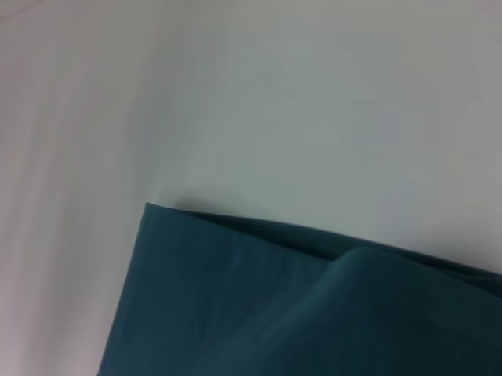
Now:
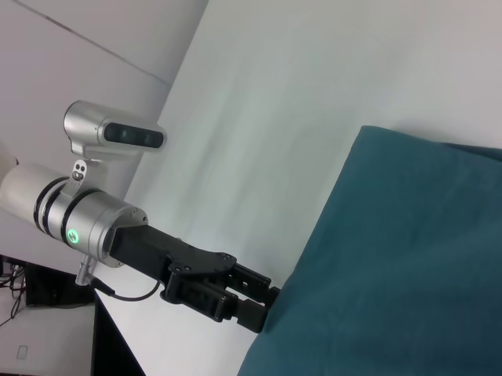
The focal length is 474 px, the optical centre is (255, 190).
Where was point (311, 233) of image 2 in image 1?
[114, 319]
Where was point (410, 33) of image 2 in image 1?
[185, 98]
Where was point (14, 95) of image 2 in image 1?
out of view
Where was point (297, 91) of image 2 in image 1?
[87, 156]
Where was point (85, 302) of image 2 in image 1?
out of view
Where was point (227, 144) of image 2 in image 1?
[19, 217]
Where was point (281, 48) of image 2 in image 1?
[66, 107]
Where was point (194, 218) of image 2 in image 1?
out of view
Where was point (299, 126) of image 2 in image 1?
[92, 196]
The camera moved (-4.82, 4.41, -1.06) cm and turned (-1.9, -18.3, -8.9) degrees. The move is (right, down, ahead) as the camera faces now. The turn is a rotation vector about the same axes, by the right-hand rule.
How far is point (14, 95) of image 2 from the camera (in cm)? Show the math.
Match in image 1: out of view, so can't triangulate
Depth ≈ 83.2 cm
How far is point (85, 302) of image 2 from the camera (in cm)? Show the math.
Match in image 1: out of view, so can't triangulate
Depth ≈ 189.1 cm
